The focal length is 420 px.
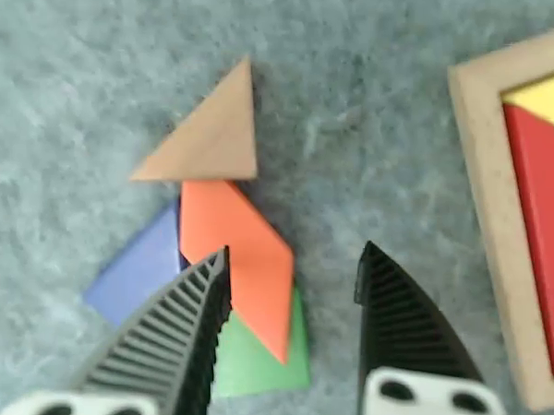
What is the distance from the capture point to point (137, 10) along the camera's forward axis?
114 mm

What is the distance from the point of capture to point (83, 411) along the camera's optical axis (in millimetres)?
68

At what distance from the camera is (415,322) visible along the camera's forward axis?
3.58 inches

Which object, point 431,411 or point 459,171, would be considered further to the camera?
point 459,171

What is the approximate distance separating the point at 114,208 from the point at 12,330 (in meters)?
0.060

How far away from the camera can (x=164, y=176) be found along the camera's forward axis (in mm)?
114

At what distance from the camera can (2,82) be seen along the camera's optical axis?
120 millimetres

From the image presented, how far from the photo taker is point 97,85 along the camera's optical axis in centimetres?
12.0

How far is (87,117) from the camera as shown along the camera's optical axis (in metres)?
0.122

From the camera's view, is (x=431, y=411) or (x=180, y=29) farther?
(x=180, y=29)

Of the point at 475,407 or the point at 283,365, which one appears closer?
the point at 475,407

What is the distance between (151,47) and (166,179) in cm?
3.8

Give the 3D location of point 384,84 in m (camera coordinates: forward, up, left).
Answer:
(0.118, 0.034, -0.030)

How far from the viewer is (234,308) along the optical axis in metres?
0.126

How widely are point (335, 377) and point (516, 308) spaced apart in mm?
62

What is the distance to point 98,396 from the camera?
0.071 metres

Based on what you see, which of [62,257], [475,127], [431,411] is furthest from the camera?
[62,257]

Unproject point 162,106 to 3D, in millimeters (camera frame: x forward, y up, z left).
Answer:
(121, 29, 33)

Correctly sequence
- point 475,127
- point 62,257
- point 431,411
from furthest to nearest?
point 62,257 → point 475,127 → point 431,411

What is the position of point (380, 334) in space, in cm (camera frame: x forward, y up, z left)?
(8.9, -2.7, -2.2)

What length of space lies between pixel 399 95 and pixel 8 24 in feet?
0.365

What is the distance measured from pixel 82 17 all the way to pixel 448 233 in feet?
0.407
